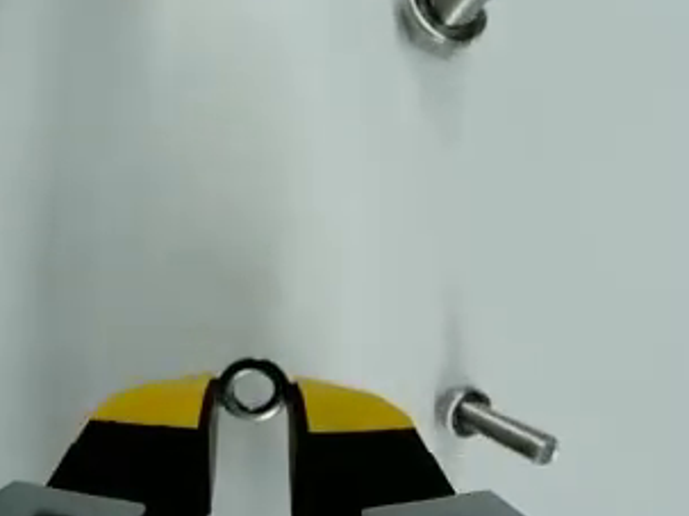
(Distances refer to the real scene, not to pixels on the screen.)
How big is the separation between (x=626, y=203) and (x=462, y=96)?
0.105 meters

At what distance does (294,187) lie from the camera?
0.567 ft

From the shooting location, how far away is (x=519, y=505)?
0.634 ft

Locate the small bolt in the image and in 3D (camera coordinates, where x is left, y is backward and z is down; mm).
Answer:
[496, 426], at (-54, -154, 58)

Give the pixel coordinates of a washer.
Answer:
(253, 389)

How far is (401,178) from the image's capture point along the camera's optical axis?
0.184m

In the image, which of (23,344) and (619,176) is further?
(619,176)

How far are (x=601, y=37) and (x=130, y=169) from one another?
245 mm

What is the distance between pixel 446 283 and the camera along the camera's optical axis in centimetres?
18.6

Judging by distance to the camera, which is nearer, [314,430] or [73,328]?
[314,430]

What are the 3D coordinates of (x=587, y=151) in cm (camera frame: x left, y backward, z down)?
(-12.0, -20.9, -4.5)

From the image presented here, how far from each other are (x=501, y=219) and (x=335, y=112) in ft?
0.267

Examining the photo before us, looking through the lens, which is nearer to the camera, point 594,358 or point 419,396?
point 419,396

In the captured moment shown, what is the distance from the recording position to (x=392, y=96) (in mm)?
184

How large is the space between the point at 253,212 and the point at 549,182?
0.130 m

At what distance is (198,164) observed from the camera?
165 millimetres

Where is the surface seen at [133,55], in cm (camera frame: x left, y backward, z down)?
(7.9, -16.0, -7.7)

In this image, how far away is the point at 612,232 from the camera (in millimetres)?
211

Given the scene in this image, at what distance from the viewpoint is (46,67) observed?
0.494 feet
